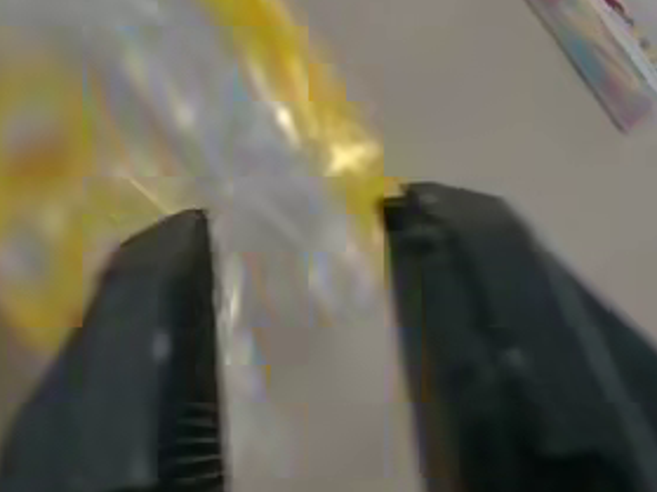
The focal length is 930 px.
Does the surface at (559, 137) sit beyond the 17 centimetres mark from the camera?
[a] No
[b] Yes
b
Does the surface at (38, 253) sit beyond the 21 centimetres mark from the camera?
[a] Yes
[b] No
b
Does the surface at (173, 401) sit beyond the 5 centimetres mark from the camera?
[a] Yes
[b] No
a
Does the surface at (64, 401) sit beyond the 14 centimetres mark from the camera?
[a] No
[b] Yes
a
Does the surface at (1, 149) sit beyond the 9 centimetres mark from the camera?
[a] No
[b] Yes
b
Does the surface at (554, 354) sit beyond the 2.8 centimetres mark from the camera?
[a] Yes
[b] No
a
